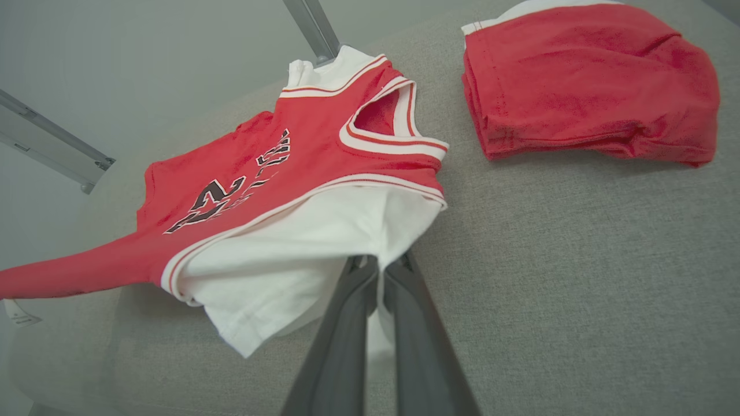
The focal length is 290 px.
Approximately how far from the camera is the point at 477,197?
0.750 feet

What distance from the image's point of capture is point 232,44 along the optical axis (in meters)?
0.73

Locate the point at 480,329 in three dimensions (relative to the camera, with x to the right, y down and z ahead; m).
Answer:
(0.073, 0.081, 0.190)

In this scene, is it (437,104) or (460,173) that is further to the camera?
(437,104)

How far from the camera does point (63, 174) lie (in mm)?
984

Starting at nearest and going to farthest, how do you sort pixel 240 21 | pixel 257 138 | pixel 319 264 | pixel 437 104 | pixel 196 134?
pixel 319 264, pixel 437 104, pixel 257 138, pixel 196 134, pixel 240 21

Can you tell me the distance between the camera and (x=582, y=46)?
0.685ft

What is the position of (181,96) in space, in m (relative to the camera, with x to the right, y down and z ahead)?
(-0.585, -0.348, 0.866)

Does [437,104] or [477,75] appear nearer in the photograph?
[477,75]

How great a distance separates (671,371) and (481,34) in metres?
0.28

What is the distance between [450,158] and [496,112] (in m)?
0.06

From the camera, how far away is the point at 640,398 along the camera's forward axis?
0.15 metres

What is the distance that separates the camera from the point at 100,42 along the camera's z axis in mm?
719

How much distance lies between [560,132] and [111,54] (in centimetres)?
108.0

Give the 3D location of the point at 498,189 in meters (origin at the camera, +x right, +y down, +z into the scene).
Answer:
(0.101, -0.015, 0.226)

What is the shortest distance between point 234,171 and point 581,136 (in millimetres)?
353

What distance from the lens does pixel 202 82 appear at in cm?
82.6

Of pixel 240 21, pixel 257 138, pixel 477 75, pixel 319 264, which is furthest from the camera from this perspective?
pixel 240 21

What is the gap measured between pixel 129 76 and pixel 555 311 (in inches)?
44.61

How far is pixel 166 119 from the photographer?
3.098ft

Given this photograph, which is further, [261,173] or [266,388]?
[261,173]

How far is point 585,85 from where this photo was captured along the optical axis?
0.20 metres

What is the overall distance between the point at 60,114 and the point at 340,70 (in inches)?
45.82
